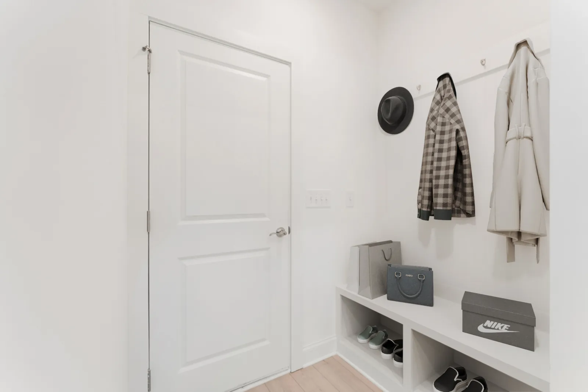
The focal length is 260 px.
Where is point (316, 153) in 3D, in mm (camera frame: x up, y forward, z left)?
(280, 1723, -149)

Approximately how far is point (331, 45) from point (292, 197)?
1093 millimetres

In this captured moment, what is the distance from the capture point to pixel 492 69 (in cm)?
140

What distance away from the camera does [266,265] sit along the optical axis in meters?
1.53

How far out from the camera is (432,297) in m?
1.48

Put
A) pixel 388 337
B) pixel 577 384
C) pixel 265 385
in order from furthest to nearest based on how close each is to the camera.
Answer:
pixel 388 337
pixel 265 385
pixel 577 384

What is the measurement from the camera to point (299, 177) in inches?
64.0

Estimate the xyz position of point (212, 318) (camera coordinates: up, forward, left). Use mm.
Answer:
(-628, 1358, 418)

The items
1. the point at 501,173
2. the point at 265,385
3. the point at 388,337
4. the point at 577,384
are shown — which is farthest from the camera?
the point at 388,337

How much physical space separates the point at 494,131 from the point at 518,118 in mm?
205

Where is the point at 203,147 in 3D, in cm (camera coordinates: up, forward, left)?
(25, 135, 46)

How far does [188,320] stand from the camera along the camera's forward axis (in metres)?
1.29

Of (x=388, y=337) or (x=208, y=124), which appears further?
(x=388, y=337)

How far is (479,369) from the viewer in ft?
4.72

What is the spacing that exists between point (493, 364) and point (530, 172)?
31.4 inches

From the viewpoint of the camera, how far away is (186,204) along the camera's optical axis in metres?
1.31

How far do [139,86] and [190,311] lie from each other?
42.4 inches

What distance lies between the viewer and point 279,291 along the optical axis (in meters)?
1.56

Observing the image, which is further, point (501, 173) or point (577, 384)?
point (501, 173)

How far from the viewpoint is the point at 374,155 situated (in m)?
2.02

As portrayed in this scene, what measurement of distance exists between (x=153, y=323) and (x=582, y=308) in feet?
4.66

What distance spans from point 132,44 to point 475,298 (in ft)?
6.46
